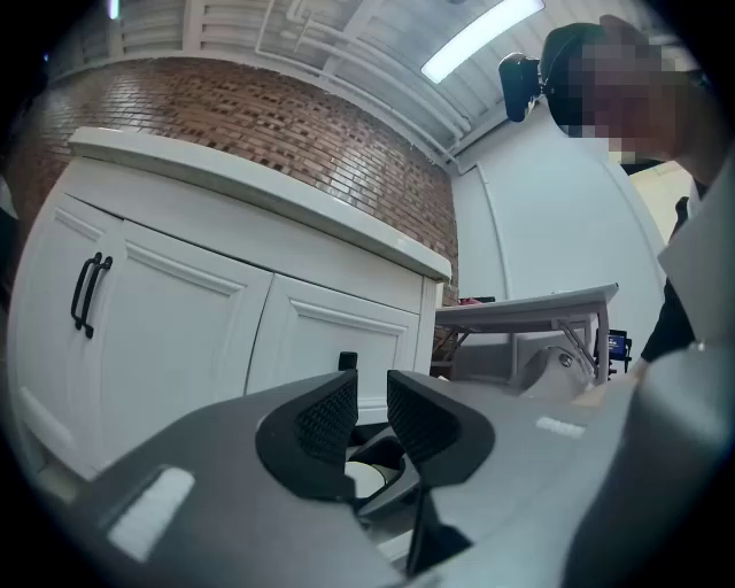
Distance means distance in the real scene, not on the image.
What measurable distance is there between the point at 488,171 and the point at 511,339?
5.645ft

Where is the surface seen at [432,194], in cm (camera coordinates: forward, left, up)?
(147.5, -60.4, 93.6)

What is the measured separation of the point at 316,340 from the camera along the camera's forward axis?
0.831 ft

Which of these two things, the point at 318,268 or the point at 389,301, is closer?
the point at 318,268

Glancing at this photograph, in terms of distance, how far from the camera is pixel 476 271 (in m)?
1.360

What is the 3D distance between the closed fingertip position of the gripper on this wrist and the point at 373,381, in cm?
20.8

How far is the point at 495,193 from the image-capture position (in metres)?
1.323

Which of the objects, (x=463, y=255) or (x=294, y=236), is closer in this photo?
(x=294, y=236)

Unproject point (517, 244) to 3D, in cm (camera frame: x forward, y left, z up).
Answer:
(111.2, -118.5, 38.7)

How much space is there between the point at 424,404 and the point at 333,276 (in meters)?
0.247

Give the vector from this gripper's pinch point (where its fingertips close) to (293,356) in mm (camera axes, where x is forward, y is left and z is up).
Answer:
(122, 118, -40)

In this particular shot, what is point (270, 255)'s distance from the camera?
0.241 m

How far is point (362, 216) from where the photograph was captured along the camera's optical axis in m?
0.293

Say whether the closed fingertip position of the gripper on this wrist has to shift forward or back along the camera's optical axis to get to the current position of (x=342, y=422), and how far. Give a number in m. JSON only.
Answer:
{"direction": "back", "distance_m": 0.028}

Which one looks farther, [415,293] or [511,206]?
[511,206]

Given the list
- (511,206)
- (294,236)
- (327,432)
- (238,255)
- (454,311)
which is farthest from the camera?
(511,206)

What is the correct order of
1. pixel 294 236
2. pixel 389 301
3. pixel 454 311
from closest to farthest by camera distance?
pixel 294 236 < pixel 389 301 < pixel 454 311

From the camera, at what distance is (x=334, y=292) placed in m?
0.281

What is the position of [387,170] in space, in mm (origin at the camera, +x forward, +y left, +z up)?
(1204, -146, 967)

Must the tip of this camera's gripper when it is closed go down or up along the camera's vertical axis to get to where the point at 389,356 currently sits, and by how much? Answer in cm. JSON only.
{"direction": "down", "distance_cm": 6.7}

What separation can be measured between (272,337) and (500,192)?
6.639ft

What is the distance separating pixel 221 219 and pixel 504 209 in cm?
188.2

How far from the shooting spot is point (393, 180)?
1212mm

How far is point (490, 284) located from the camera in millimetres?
1232

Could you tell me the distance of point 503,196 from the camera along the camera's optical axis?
4.115 feet

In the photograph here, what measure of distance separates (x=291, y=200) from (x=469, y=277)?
60.61 inches

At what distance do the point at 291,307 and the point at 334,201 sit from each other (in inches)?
7.33
